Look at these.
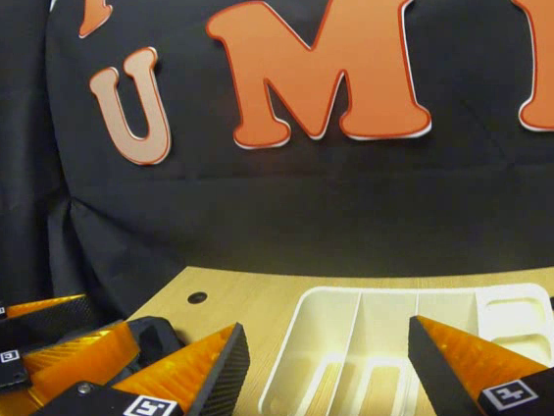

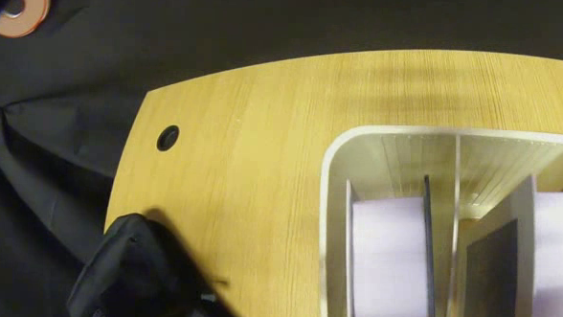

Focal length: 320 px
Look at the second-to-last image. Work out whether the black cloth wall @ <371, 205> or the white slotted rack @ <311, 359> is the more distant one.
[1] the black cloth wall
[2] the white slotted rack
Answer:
1
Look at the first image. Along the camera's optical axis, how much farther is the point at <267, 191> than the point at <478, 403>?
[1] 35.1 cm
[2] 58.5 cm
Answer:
2
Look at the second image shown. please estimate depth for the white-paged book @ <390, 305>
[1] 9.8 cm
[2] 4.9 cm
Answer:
1
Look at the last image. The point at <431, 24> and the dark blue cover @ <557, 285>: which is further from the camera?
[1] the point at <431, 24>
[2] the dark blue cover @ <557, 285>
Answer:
1
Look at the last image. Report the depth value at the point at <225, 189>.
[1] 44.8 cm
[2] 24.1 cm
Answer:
1
